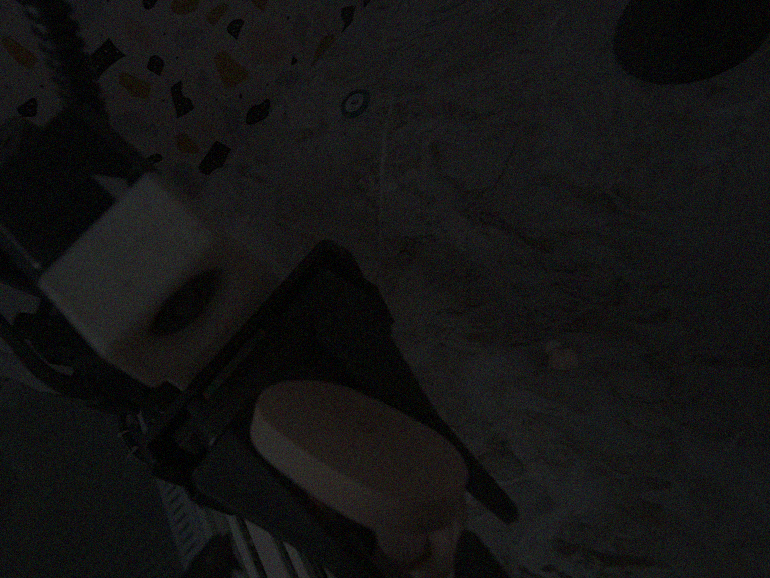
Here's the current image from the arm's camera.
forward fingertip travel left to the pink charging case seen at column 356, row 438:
0.021 m
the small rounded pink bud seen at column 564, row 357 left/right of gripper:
Right
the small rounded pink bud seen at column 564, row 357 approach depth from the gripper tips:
0.219 m
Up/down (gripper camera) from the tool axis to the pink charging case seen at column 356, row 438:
Up
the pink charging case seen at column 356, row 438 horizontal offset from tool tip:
Right: 0.005 m
